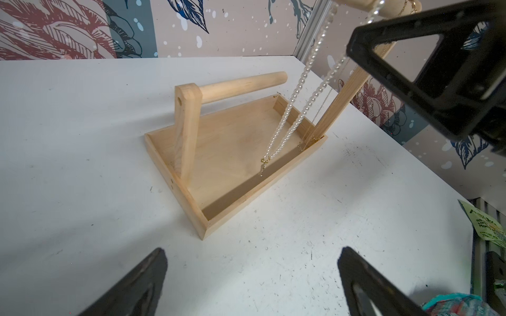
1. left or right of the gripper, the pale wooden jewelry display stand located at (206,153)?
left
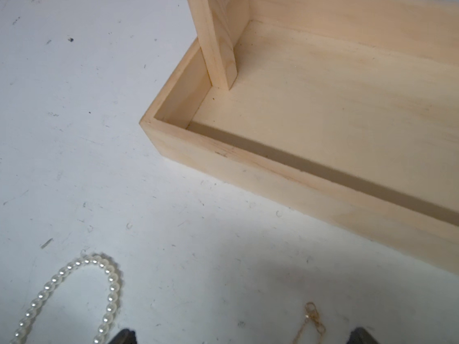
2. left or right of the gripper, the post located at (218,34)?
left
